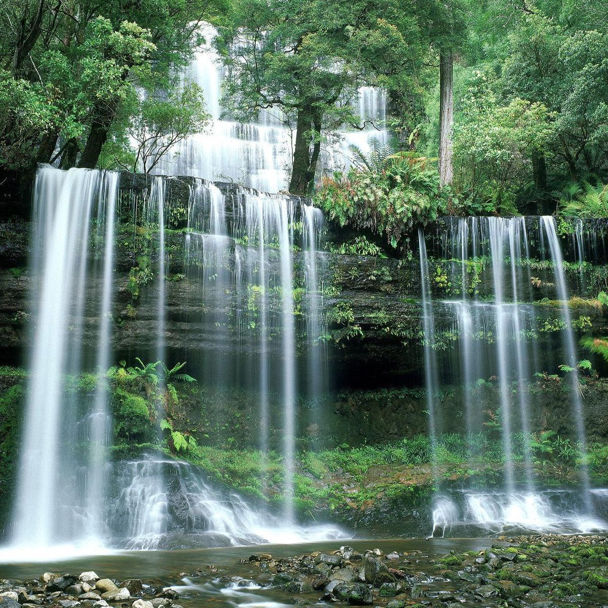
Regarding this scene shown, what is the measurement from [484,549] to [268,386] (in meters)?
6.71

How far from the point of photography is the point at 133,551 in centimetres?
850

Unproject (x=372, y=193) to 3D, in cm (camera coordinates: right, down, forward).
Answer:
(168, -272, 1357)

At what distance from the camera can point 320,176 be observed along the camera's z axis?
75.5 feet

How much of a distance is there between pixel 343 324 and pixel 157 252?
459 cm

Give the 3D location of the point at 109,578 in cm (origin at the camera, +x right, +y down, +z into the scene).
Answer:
(-212, 299, 596)

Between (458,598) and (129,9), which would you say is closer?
(458,598)

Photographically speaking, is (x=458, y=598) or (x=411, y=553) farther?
(x=411, y=553)

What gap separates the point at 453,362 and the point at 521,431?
2424mm

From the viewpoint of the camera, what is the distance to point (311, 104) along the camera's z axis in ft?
55.9

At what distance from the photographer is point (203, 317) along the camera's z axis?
12.6 metres

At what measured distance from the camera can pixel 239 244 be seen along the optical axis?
12.7 metres

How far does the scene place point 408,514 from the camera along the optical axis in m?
10.9

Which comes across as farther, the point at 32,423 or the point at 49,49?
the point at 49,49

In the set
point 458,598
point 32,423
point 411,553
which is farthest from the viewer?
point 32,423

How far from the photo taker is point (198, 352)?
1288 cm

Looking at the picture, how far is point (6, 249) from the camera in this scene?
1135 centimetres

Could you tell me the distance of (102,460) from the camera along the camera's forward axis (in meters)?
10.3

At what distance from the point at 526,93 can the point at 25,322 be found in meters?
16.8

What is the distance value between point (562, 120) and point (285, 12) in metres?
9.33

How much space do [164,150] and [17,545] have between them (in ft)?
41.0

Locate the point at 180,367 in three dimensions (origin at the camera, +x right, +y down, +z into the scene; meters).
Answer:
(-2.84, 1.46, 12.58)

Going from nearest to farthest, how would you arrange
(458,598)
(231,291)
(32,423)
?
(458,598) → (32,423) → (231,291)
